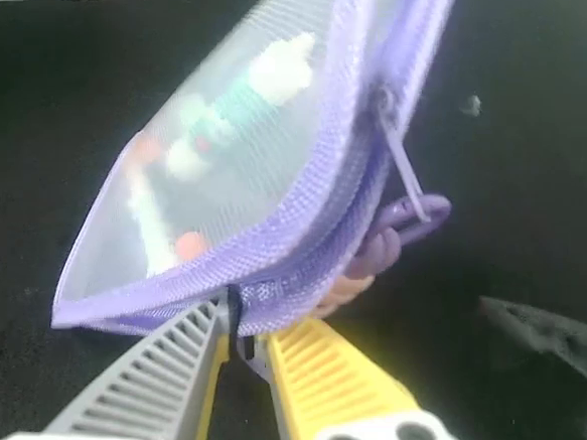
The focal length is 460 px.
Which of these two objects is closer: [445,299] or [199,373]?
[199,373]

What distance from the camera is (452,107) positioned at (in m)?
0.369

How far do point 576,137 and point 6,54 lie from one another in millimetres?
437

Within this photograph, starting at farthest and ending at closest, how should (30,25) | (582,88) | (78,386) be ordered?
(582,88)
(30,25)
(78,386)

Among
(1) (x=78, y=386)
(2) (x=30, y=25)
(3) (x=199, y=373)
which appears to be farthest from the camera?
(2) (x=30, y=25)

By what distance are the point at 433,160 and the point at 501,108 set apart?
92mm

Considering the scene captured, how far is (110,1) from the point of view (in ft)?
1.168

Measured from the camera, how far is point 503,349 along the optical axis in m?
0.276

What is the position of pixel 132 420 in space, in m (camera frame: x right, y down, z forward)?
(-0.029, 0.036, 0.082)

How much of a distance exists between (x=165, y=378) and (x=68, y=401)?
0.161 metres

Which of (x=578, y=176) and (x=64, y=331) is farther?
(x=578, y=176)

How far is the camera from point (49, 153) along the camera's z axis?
0.283 m

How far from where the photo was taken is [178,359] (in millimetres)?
102

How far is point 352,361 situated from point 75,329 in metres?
0.189

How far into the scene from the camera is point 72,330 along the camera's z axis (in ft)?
0.779

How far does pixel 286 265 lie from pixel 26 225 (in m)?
0.206

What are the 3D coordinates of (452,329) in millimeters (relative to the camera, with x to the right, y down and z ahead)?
(95, 65, 276)

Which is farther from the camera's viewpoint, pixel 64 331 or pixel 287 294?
pixel 64 331

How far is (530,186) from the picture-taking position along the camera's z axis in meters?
0.343

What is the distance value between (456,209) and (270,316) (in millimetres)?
237

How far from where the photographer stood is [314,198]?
107 millimetres

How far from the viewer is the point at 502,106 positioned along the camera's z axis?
1.247 feet

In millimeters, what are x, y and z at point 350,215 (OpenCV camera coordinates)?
(14, -1, 113)
